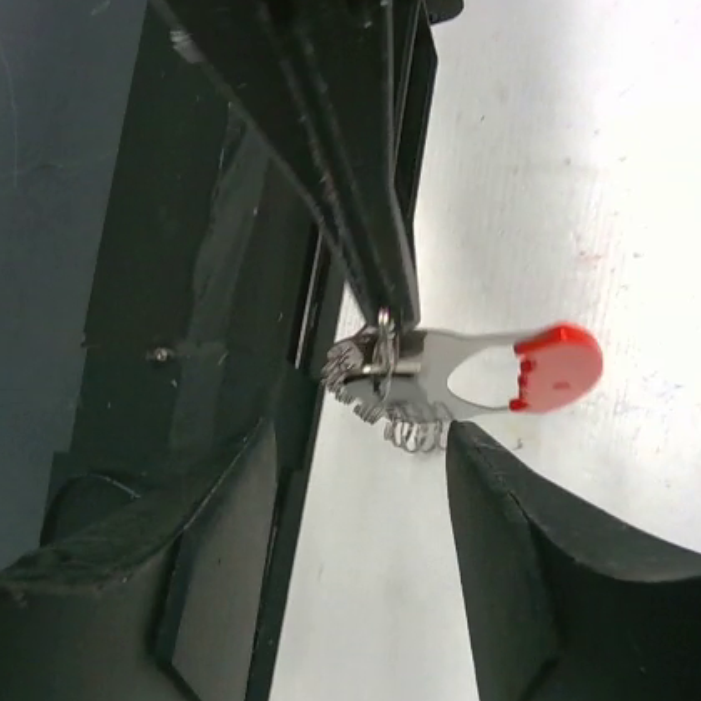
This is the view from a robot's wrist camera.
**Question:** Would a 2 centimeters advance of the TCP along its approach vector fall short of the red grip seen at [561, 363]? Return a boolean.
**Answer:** True

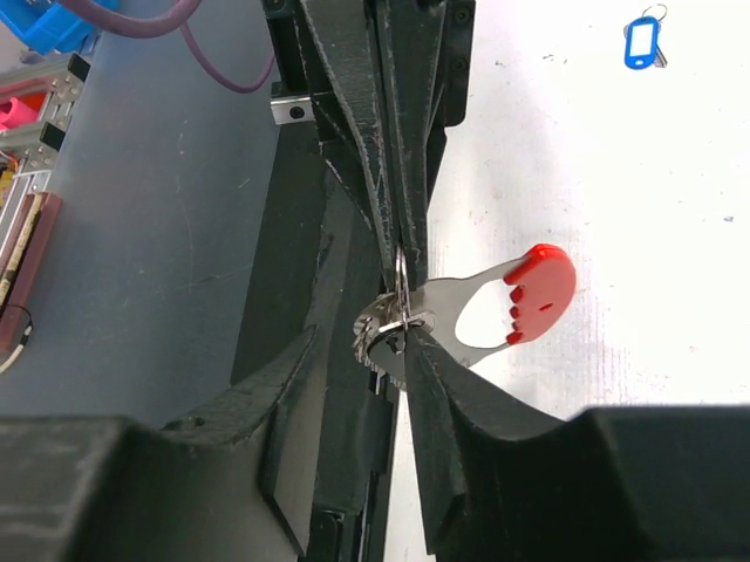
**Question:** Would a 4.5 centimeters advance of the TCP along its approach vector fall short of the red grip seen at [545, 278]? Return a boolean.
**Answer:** False

